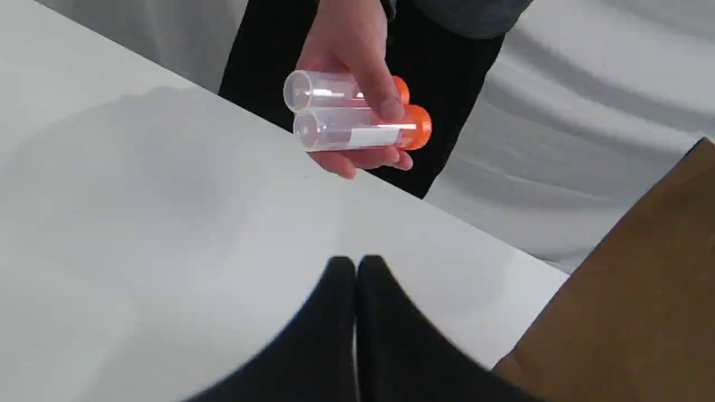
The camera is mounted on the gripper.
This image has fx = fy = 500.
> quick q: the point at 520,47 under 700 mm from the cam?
No.
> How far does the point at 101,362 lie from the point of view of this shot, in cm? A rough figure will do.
30 cm.
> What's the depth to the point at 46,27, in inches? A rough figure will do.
24 in.
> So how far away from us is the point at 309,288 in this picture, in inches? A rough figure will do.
17 in.
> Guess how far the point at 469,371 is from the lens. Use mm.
70 mm.
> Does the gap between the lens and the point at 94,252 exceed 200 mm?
Yes.
